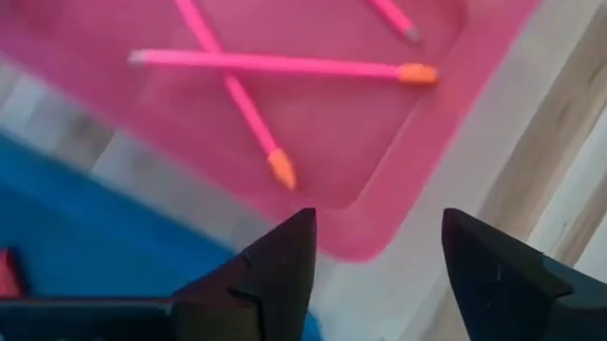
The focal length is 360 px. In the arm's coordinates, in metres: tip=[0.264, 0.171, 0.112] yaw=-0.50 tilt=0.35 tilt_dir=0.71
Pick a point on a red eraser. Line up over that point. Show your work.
Red eraser: at (10, 278)
Spot straight below the gripper: (345, 189)
Gap right in the image: about -0.189 m
Gap up in the image: about -0.045 m
Image right, in the arm's axes = (cos(yaw), sin(yaw)) = (cos(-0.50), sin(-0.50)) = (0.878, -0.479)
Image up, in the arm's axes = (-sin(yaw), cos(yaw)) = (0.479, 0.878)
Move = gap right * image right + gap up * image up = -0.189 * (0.878, -0.479) + (-0.045) * (0.479, 0.878) = (-0.187, 0.051) m
Target = tip + move = (0.264, 0.171) + (-0.187, 0.051) = (0.077, 0.222) m
Length of the move = sqrt((-0.187)^2 + 0.051^2) = 0.194 m
Already lined up (within 0.02 m)? 0.194 >= 0.02, so no
